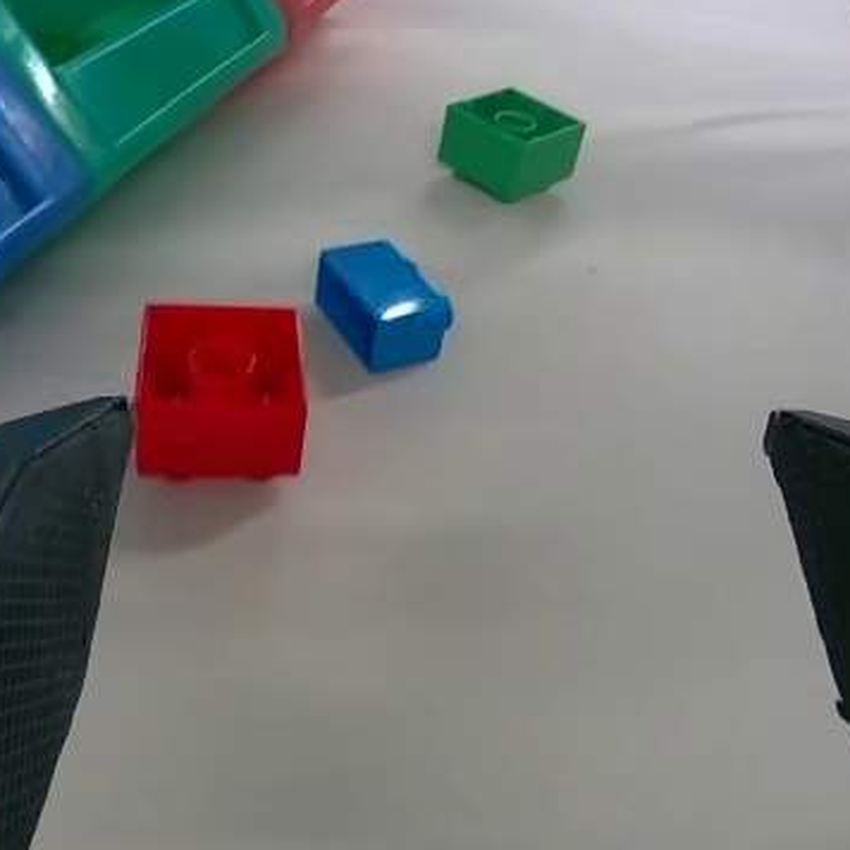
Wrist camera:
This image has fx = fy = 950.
<question>Suppose something hits the red block at pixel (x=220, y=397) on the side next to the small green block at pixel (x=507, y=144). Does the red block at pixel (x=220, y=397) move right or left in the image?</question>
<answer>Left</answer>
<question>After img = np.flipud(img), which side of the small green block at pixel (x=507, y=144) is the red block at pixel (x=220, y=397) on, left or right?</question>
<answer>Left</answer>
<question>Measuring distance in pixels from the image's bottom edge, which of the small green block at pixel (x=507, y=144) or the red block at pixel (x=220, y=397) is farther?</question>
<answer>The small green block</answer>
